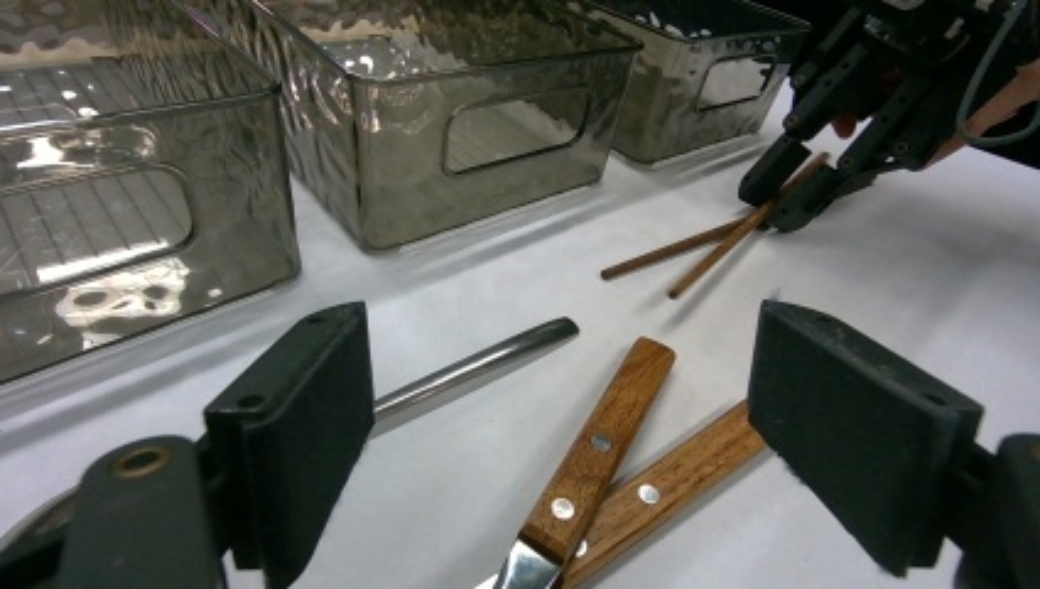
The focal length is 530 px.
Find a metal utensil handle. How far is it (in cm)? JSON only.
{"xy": [558, 521], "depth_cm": 13.2}
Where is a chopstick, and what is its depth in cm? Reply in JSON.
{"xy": [759, 214], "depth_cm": 29.4}
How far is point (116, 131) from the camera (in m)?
0.14
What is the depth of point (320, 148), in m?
0.23
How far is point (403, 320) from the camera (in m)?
0.20
